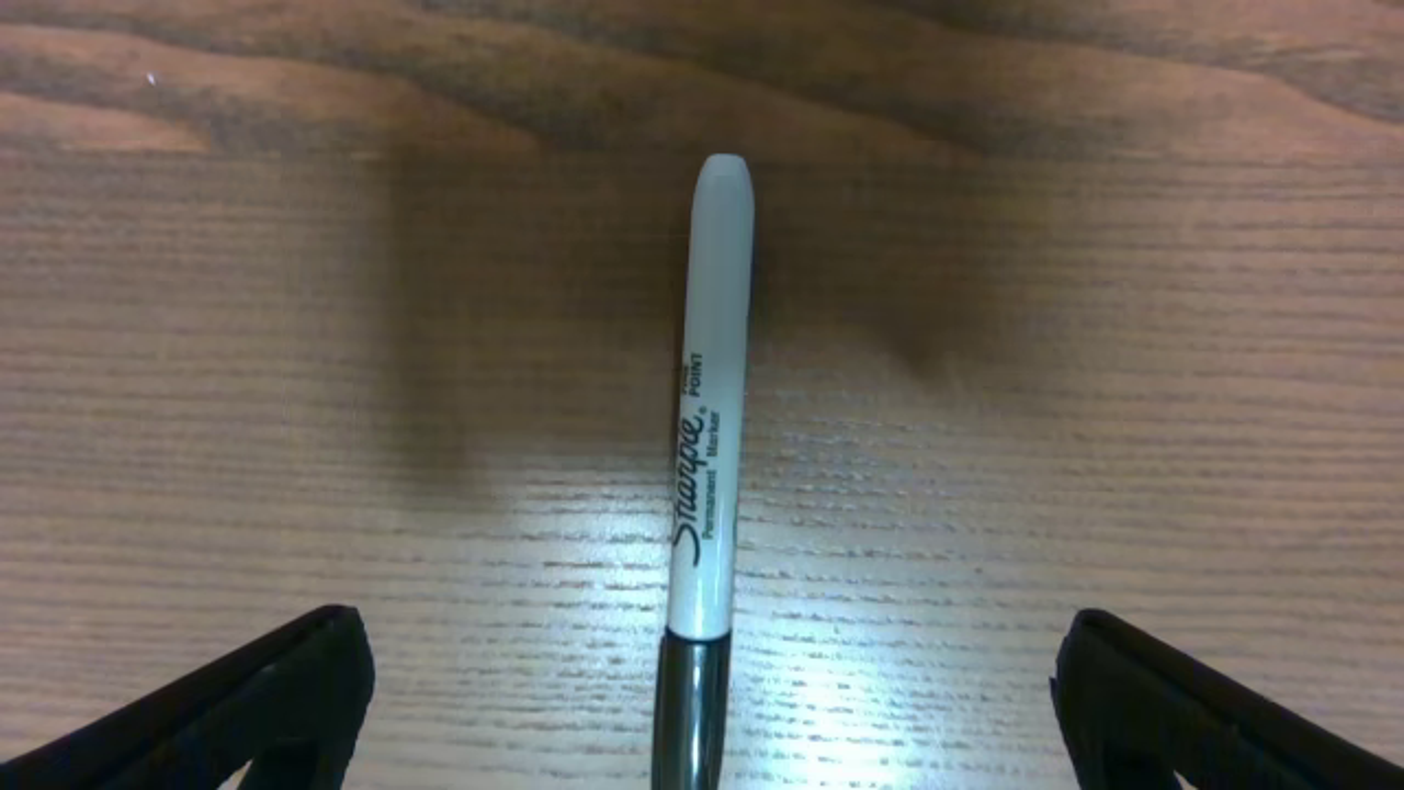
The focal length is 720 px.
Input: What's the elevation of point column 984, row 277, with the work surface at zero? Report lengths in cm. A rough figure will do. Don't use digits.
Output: Zero centimetres
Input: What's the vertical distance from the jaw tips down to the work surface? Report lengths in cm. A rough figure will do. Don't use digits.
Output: Five centimetres
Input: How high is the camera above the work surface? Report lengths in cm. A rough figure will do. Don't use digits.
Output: Thirteen centimetres
